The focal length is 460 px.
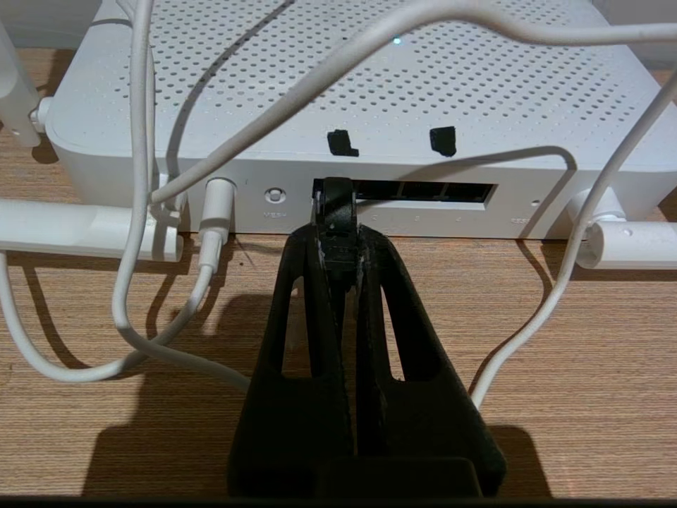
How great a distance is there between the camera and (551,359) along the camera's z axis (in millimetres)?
153

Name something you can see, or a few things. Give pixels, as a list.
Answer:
- ethernet cable [334, 204]

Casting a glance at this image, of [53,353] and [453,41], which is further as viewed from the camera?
[453,41]

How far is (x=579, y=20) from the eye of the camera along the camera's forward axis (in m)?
0.204

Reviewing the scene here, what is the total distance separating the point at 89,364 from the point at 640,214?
0.640 ft

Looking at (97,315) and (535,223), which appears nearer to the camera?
(97,315)

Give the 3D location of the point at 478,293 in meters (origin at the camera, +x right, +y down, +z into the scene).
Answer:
(0.049, 0.014, 0.166)

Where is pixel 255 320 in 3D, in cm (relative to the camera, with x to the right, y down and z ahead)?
(-2.8, 2.2, 15.0)

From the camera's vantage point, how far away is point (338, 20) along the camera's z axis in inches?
7.35

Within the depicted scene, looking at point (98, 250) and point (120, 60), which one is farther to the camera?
point (120, 60)

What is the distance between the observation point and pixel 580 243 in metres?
0.159

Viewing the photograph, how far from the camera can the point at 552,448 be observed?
135mm

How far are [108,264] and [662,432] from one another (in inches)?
7.24

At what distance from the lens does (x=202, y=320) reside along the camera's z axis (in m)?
0.147

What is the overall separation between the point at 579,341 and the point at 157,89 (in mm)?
165

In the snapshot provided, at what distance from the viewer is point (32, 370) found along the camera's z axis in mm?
129

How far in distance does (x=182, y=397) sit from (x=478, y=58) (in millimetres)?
162

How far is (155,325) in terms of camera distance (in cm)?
14.4
